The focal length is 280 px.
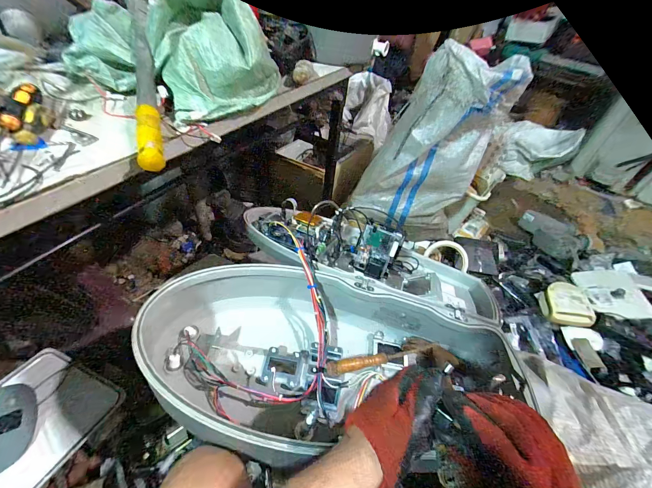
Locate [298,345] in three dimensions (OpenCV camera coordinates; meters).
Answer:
(-0.055, 0.203, 0.568)

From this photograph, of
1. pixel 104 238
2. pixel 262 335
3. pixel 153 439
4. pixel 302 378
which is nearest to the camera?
pixel 302 378

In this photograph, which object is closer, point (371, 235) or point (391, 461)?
point (391, 461)

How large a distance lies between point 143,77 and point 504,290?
1.272 meters

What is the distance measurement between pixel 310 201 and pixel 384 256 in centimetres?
56.5

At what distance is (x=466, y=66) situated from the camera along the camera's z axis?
0.715m

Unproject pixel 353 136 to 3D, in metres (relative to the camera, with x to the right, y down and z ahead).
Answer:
(0.136, -0.530, 1.396)

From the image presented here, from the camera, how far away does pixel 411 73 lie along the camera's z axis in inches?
54.86

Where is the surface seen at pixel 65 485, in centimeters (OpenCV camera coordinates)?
(-56.9, 52.7, 62.0)

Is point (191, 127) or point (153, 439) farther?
point (153, 439)

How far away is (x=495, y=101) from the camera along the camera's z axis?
753mm

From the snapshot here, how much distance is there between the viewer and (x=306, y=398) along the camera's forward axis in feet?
1.582

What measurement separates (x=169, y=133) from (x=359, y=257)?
413 mm

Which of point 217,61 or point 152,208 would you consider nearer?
point 217,61

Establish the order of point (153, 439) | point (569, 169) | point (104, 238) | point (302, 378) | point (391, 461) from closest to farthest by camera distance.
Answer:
point (391, 461) → point (302, 378) → point (153, 439) → point (104, 238) → point (569, 169)

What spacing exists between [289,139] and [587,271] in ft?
3.851

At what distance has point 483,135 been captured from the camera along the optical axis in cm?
89.3

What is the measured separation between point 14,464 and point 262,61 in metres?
0.907

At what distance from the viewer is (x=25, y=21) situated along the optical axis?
3.266ft

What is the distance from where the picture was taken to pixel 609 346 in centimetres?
86.6

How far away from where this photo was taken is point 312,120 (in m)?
0.907

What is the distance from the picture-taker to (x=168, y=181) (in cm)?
111.5

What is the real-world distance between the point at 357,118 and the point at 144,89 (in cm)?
109.8
